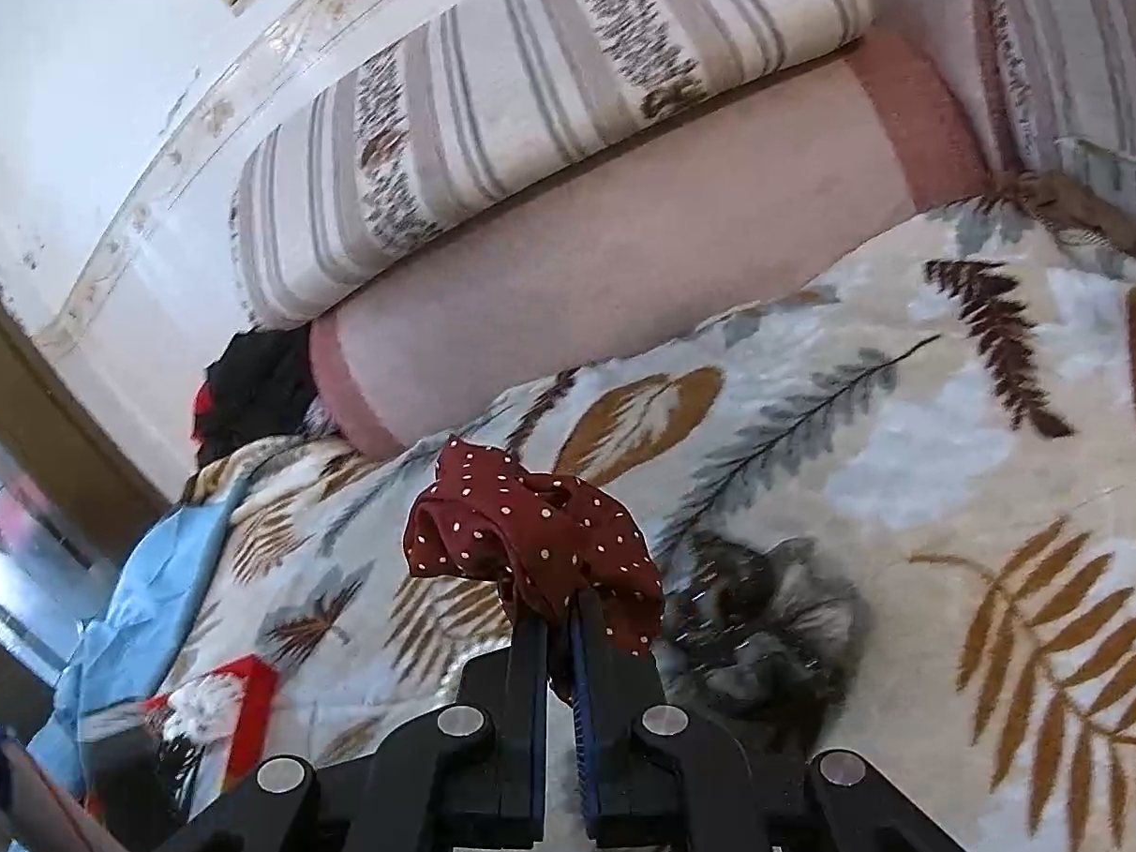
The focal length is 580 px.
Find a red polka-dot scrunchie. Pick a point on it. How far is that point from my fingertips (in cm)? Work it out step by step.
Where the fingertips would meet: pixel (552, 615), depth ≈ 12.9 cm
Red polka-dot scrunchie: pixel (533, 535), depth ≈ 11.6 cm
Forward = object depth − fingertip depth = 11.6 − 12.9 = -1.3 cm
Right of the fingertips ≈ -0.4 cm
Down from the fingertips ≈ -2.1 cm
Distance = √(forward² + right² + down²) = √((-1.3)² + (-0.4)² + (-2.1)²) = 2.5 cm
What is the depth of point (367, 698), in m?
0.358
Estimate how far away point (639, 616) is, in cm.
12.5
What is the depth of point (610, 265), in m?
0.518
